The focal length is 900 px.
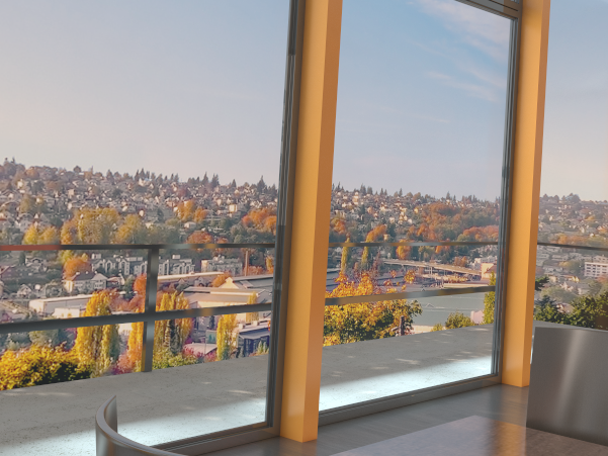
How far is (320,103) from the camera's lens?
4645mm

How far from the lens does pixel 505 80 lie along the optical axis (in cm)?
625

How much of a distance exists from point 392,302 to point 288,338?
0.94 metres

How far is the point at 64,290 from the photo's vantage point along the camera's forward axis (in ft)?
12.7

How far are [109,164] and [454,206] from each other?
2.66 metres

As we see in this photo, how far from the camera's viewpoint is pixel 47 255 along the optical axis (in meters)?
3.81

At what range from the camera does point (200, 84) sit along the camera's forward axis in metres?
4.31

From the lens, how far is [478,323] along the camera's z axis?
6197mm

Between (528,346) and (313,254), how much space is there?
2385mm

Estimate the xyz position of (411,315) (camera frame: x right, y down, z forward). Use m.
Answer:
(0.67, 0.55, 5.63)

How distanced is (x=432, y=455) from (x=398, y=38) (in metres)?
3.70

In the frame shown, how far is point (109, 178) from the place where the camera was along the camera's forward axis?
157 inches

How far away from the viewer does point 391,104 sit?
535cm

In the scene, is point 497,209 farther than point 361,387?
Yes

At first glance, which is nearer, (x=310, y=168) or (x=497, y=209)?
(x=310, y=168)

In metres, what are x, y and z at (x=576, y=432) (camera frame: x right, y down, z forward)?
(0.73, 0.55, 2.37)

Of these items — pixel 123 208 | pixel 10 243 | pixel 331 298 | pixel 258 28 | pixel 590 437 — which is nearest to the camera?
pixel 590 437

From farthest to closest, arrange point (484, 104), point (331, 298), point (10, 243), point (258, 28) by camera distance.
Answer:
point (484, 104) > point (331, 298) > point (258, 28) > point (10, 243)

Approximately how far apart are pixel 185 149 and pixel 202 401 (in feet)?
4.05

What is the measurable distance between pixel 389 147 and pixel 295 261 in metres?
1.06

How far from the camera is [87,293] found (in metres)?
3.96

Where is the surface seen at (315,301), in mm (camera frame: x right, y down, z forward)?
(61, 383, 4703)

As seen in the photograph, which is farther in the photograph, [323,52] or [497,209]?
[497,209]
